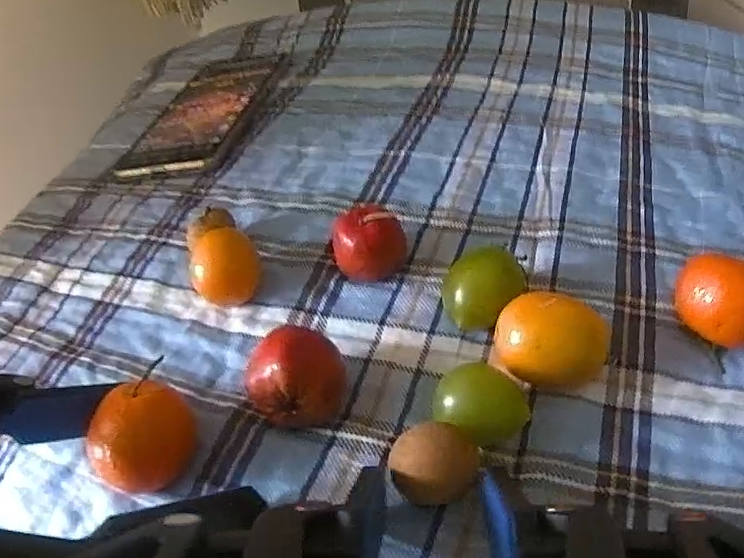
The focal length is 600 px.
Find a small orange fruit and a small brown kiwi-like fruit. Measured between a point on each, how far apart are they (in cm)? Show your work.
Small orange fruit: pixel (728, 299), depth ≈ 18.7 cm
Small brown kiwi-like fruit: pixel (432, 463), depth ≈ 16.2 cm
Offset across the image ≈ 11.2 cm
Depth offset = 18.7 − 16.2 = 2.5 cm
Straight-line distance = √(offset across the image² + depth offset²) = √(11.2² + 2.5²) = 11.5 cm
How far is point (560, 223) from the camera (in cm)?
26.2
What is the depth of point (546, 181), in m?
0.28
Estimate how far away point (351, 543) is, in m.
0.09
